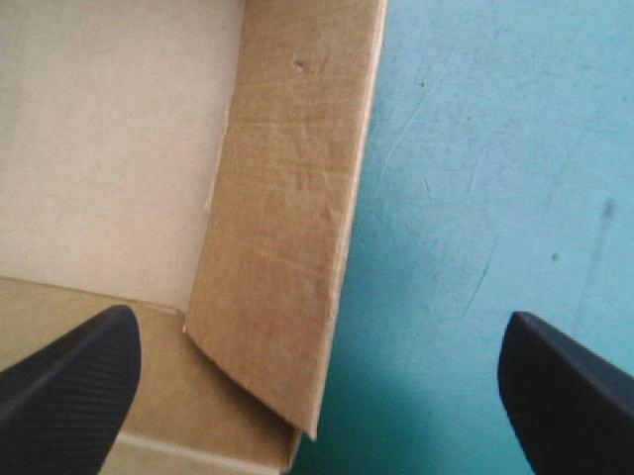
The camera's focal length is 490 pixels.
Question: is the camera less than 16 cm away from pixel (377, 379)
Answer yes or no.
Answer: no

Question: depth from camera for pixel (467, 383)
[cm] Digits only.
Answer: 26.8

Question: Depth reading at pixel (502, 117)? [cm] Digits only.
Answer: 26.8

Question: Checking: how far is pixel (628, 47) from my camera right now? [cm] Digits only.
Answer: 26.5

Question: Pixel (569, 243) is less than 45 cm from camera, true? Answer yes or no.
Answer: yes

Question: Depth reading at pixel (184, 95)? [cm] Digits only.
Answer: 27.5

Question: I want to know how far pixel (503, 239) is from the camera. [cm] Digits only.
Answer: 26.7

